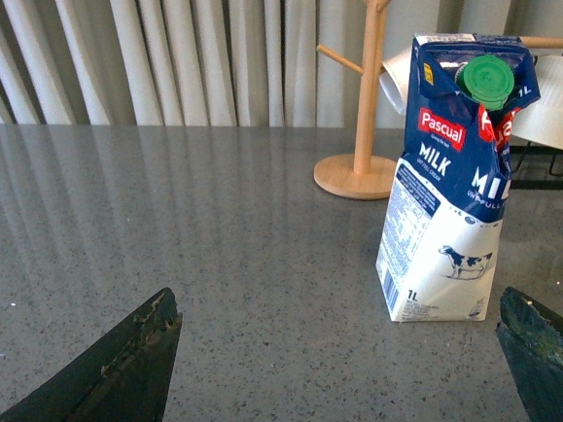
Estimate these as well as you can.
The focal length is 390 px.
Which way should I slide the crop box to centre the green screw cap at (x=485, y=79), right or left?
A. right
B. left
A
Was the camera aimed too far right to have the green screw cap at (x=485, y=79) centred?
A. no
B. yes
A
